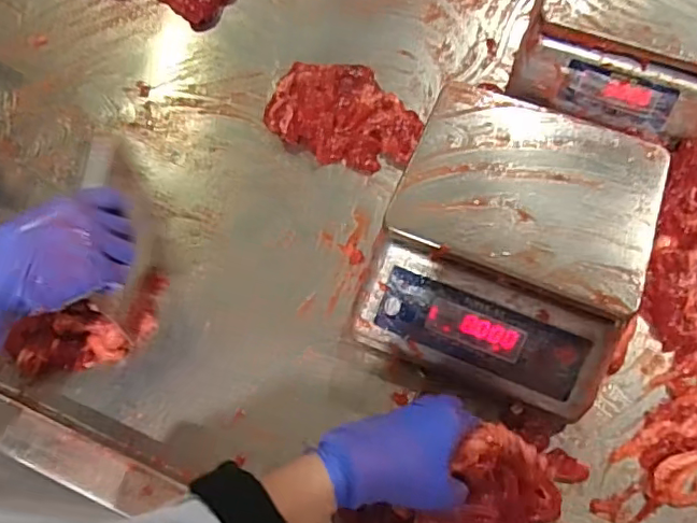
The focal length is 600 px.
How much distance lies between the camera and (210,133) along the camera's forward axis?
70.7cm

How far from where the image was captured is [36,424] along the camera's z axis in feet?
1.66

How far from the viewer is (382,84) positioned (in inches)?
29.31

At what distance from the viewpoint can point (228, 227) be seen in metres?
0.65

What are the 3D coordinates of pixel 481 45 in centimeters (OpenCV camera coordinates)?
(17.1, -27.8, 76.5)

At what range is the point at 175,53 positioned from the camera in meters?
0.76

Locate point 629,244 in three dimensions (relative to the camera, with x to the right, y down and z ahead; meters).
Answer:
(0.241, -0.014, 0.509)

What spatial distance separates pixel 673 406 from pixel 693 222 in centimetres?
19.7

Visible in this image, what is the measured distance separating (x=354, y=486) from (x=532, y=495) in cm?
20.4

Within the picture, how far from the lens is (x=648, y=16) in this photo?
0.62 meters

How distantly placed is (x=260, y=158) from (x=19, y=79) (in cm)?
32.3

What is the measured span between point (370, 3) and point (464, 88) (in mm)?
286

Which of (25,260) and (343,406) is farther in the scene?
(343,406)

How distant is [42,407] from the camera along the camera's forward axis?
0.54 meters

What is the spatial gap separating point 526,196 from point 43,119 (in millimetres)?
559

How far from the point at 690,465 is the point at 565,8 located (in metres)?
0.47

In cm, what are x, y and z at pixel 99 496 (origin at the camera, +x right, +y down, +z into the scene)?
(-20.3, 19.2, 50.0)

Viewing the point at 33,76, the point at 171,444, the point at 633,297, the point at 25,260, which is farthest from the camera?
the point at 33,76

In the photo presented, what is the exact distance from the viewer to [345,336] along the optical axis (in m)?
0.58

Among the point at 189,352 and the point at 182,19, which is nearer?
the point at 189,352

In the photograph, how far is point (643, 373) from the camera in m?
0.57

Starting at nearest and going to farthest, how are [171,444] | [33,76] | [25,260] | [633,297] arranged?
[25,260] → [633,297] → [171,444] → [33,76]

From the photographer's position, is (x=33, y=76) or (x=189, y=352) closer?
(x=189, y=352)
